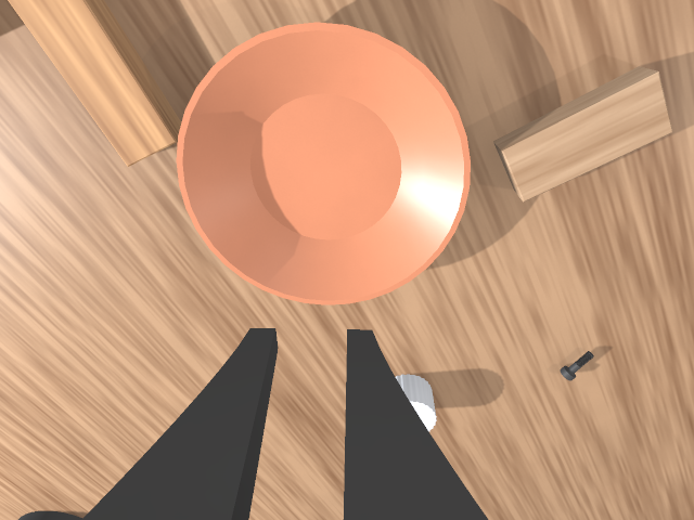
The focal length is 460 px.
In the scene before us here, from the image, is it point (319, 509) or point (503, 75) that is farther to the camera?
point (319, 509)

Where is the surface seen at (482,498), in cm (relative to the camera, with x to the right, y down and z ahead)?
(11.2, 19.8, 37.9)

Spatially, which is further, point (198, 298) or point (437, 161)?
point (198, 298)

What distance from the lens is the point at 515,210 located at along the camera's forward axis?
250 millimetres

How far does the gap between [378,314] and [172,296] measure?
13.0 centimetres

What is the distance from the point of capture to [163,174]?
24.7 cm

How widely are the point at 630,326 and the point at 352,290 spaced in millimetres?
178

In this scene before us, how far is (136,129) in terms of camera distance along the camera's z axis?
21.8 cm

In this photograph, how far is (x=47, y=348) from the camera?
0.313 metres

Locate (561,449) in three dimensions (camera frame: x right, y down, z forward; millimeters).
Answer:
(161, 143, 344)

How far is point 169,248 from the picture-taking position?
27.0cm

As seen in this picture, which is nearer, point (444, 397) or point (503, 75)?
point (503, 75)

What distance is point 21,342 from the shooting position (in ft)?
1.022

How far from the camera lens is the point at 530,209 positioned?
24.9cm

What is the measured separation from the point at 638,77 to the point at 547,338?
15.9cm

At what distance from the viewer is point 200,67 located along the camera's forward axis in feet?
0.719

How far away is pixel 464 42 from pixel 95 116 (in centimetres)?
17.5
